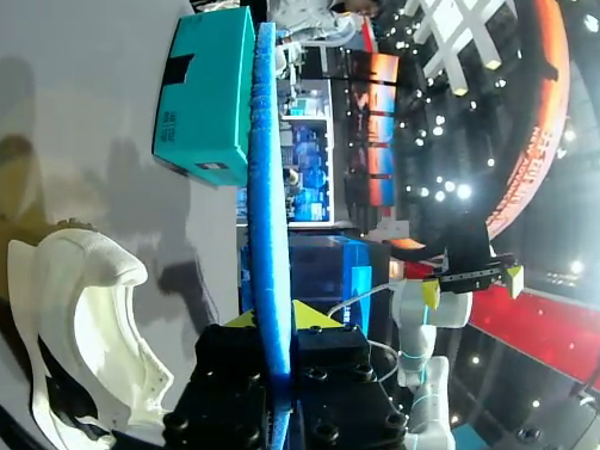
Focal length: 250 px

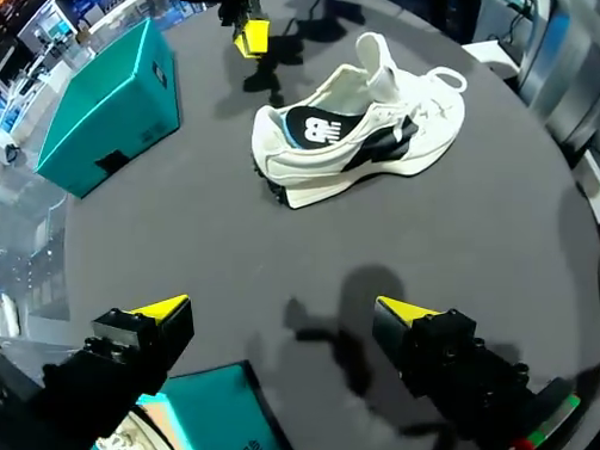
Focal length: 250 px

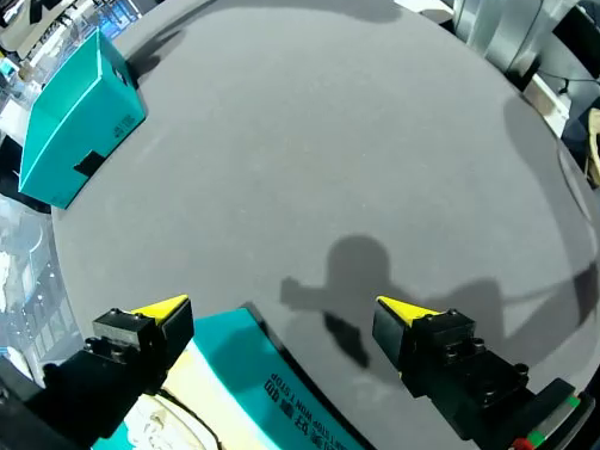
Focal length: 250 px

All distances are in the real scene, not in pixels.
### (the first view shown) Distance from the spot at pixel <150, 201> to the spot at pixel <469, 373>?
Measured in 3D, the distance from the spot at pixel <469, 373> to the spot at pixel <150, 201> is 5.52 metres.

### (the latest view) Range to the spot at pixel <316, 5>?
The camera is separated from the spot at pixel <316, 5> by 0.40 metres.

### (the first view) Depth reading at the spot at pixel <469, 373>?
Along the camera's viewing axis, the spot at pixel <469, 373> is 3.43 metres out.

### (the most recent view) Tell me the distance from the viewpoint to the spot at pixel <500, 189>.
The spot at pixel <500, 189> has a depth from the camera of 0.28 metres.

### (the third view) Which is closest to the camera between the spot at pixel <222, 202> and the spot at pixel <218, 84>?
Depth-wise, of the spot at pixel <222, 202> and the spot at pixel <218, 84>, the nearer is the spot at pixel <222, 202>.

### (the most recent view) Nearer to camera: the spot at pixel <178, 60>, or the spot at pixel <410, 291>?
In the comparison between the spot at pixel <178, 60> and the spot at pixel <410, 291>, the closer to the camera is the spot at pixel <410, 291>.

